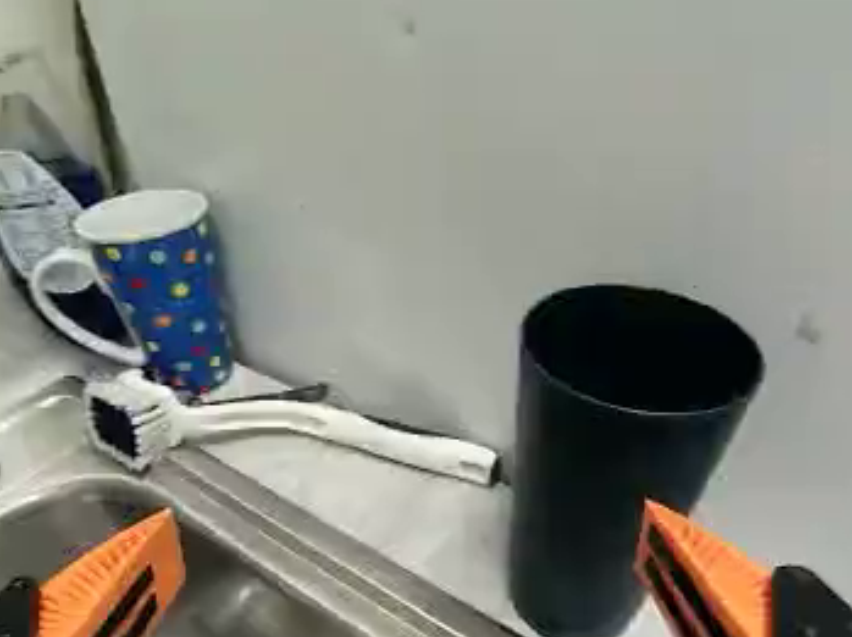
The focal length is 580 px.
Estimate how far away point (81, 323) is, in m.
0.444
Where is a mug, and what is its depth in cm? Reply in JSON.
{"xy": [150, 245], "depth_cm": 37.8}
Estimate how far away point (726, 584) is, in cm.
13.6
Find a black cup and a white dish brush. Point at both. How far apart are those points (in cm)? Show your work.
Black cup: at (638, 379), depth ≈ 27.7 cm
White dish brush: at (140, 421), depth ≈ 38.3 cm
Difference in the image plane ≈ 28.6 cm
Depth difference = 38.3 - 27.7 = 10.6 cm
Distance = sqrt(difference in the image plane^2 + depth difference^2) = sqrt(28.6^2 + 10.6^2) = 30.5 cm
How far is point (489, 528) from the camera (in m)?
0.362
